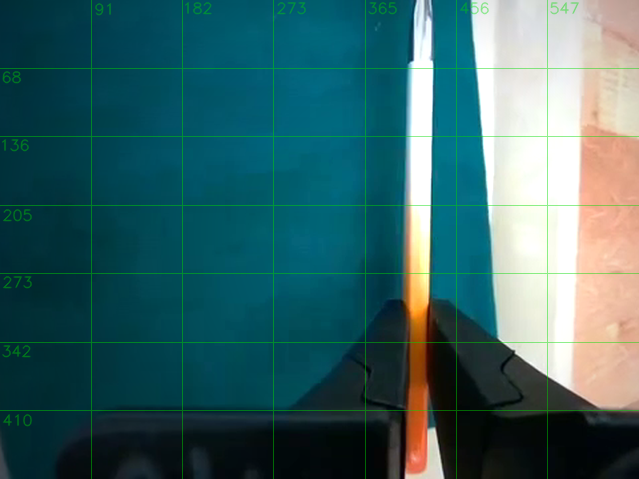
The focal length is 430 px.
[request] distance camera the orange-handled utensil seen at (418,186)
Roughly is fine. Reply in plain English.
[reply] In this image, the depth of the orange-handled utensil seen at (418,186) is roughly 0.10 m.
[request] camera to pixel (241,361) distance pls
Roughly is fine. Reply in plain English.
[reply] Along the camera's viewing axis, pixel (241,361) is 0.10 m out.
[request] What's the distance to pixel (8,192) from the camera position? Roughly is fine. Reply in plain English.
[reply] From the lens, pixel (8,192) is about 0.08 m away.
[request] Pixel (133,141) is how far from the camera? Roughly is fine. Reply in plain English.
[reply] In this image, the depth of pixel (133,141) is roughly 0.09 m.
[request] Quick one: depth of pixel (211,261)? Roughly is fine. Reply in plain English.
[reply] Along the camera's viewing axis, pixel (211,261) is 0.10 m out.
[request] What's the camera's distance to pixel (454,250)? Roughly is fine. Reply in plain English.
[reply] The range from the camera to pixel (454,250) is 0.14 m.
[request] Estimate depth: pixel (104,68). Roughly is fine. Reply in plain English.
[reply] The distance between the camera and pixel (104,68) comes out to 0.09 m.
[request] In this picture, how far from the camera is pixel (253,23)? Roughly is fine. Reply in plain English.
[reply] Pixel (253,23) has a depth from the camera of 0.10 m.
